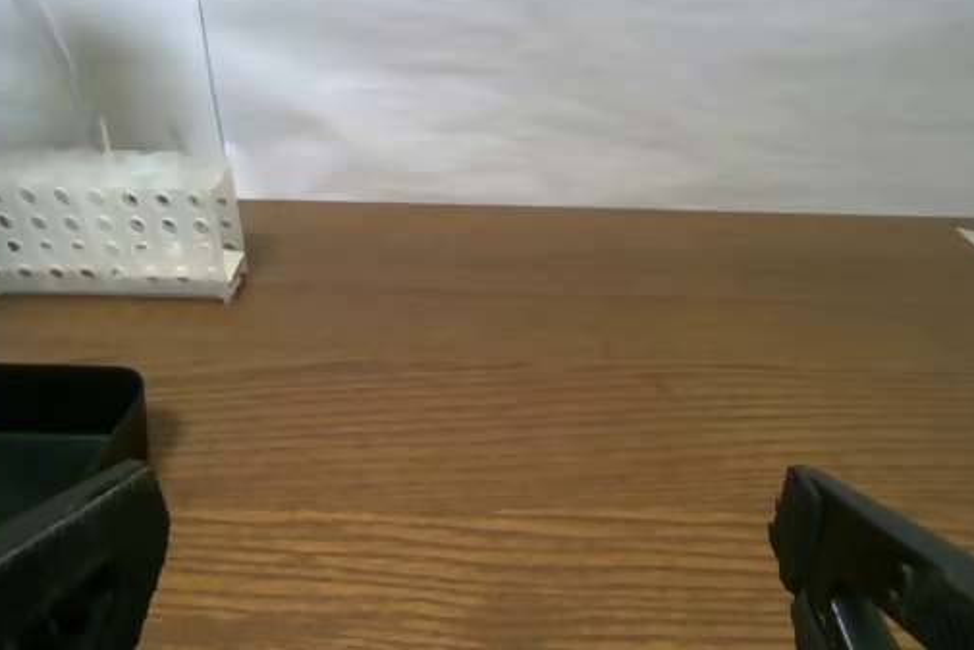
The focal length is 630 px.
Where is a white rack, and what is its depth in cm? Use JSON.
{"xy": [81, 222], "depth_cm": 43.3}
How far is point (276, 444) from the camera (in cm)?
34.2
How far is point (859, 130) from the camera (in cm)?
60.8
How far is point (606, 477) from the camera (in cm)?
33.3
